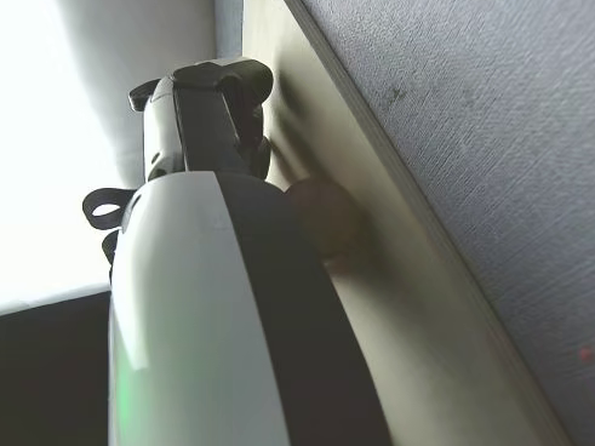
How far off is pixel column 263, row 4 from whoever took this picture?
15.9 cm.
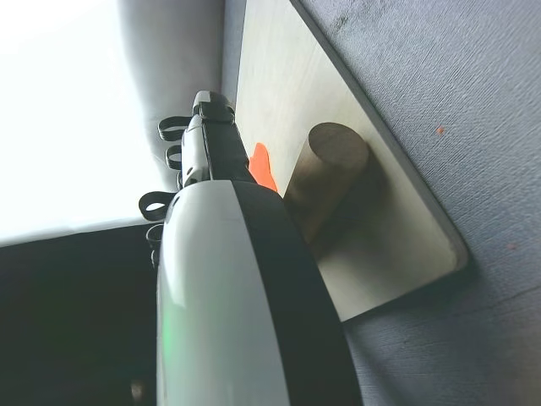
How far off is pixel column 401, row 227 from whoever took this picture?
10.5 cm.
